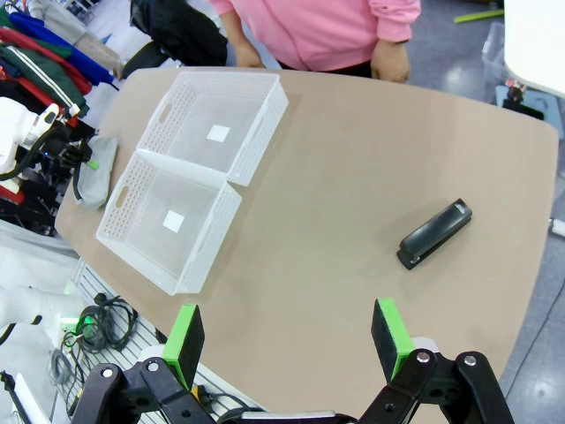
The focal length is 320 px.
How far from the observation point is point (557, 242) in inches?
40.89

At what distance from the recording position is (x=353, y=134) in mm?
529

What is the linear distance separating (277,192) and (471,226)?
0.323 m

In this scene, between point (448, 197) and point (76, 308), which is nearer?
point (448, 197)

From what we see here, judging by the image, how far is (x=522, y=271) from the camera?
354 mm

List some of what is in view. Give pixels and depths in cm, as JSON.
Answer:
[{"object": "stapler", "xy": [434, 233], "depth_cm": 38.0}]

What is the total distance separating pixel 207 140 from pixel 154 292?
341 mm

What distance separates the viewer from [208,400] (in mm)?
613

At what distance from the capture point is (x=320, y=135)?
55.6cm

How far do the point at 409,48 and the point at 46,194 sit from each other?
10.573 ft

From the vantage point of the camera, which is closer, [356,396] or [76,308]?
[356,396]

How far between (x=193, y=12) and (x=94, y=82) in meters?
0.813

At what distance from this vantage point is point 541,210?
1.190 ft

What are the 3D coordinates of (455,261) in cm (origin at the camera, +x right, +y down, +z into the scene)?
(24.3, 6.1, 40.2)

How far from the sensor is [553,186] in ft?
1.192

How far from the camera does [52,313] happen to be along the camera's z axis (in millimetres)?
760

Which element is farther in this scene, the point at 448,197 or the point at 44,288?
the point at 44,288

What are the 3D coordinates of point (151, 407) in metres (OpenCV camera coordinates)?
(-0.045, 0.065, 0.090)
